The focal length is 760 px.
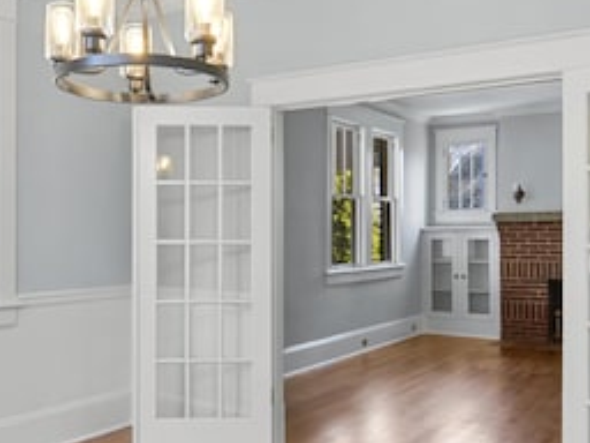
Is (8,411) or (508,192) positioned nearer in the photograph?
(8,411)

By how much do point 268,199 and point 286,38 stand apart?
38.9 inches

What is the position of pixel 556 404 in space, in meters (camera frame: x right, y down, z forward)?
(1.95, 1.40, 6.13)

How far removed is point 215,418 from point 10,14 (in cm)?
268

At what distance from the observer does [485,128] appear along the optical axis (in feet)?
33.2

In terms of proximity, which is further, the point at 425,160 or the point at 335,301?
the point at 425,160

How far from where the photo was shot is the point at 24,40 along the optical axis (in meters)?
4.43

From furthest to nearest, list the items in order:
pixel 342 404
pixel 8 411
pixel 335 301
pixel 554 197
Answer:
pixel 554 197
pixel 335 301
pixel 342 404
pixel 8 411

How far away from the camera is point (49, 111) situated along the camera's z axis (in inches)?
181

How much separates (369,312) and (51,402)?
473cm

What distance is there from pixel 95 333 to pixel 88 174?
1.05m

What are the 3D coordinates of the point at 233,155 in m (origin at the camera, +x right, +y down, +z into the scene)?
(-0.39, -0.40, 4.61)

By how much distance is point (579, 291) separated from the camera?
3641 mm

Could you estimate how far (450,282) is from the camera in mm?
10116

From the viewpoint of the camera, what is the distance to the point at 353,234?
842cm

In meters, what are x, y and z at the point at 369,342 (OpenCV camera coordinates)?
(0.79, 1.34, 8.59)

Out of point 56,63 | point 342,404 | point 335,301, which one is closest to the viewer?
point 56,63

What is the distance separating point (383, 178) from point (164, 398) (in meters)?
5.31

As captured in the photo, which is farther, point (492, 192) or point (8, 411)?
point (492, 192)

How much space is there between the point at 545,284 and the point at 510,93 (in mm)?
2220

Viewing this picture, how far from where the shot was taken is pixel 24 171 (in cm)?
440

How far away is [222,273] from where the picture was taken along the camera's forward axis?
4.62 metres

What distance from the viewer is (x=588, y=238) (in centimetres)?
363
